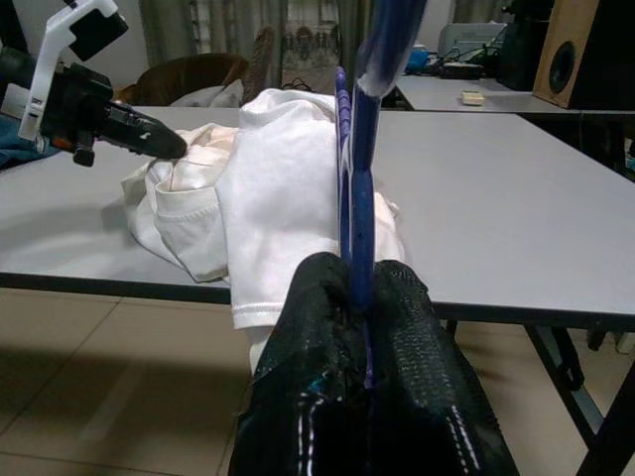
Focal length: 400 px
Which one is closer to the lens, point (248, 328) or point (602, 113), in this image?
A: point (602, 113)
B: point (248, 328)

B

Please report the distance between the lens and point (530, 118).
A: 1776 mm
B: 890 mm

B

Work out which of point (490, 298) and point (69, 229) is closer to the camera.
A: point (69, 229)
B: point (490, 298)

B

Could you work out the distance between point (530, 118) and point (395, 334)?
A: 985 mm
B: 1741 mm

A

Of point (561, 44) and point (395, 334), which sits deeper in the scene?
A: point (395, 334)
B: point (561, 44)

B

